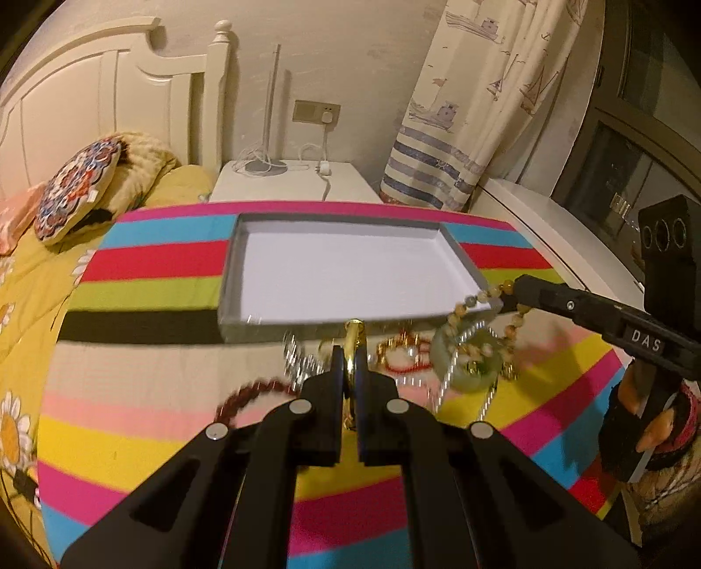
<question>Which object has the greater depth, the spot at pixel (272,188) or the spot at pixel (506,93)?</question>
<answer>The spot at pixel (272,188) is further away.</answer>
<question>The spot at pixel (272,188) and the spot at pixel (388,272): distance, in m?</question>
<answer>0.578 m or so.</answer>
<question>What's farther from the viewpoint: the spot at pixel (155,464) or the spot at pixel (476,180)?</question>
<answer>The spot at pixel (476,180) is further.</answer>
<question>What's the distance to the spot at pixel (388,272) from the camera position, in m?</question>
<answer>Maybe 0.321 m.</answer>
<question>Which lies at the greater depth: the spot at pixel (438,228) or the spot at pixel (366,493)?</question>
<answer>The farther one is the spot at pixel (438,228).</answer>
<question>Could you tell me how far apart the spot at pixel (155,464) and the spot at pixel (366,493) really are, in m?</question>
<answer>Close to 0.153 m.</answer>
